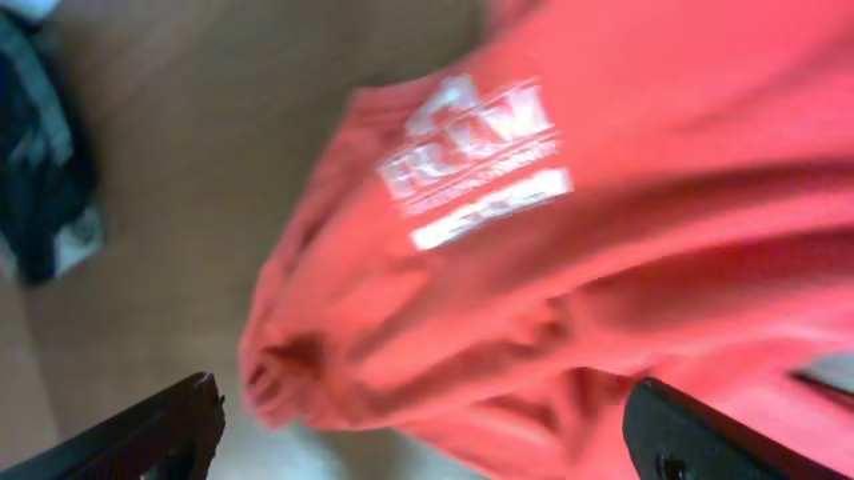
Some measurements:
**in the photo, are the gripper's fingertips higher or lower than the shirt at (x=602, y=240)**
lower

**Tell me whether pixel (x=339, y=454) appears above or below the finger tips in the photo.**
below

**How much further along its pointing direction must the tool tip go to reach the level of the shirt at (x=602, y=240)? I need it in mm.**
125

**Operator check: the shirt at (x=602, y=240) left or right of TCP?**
right

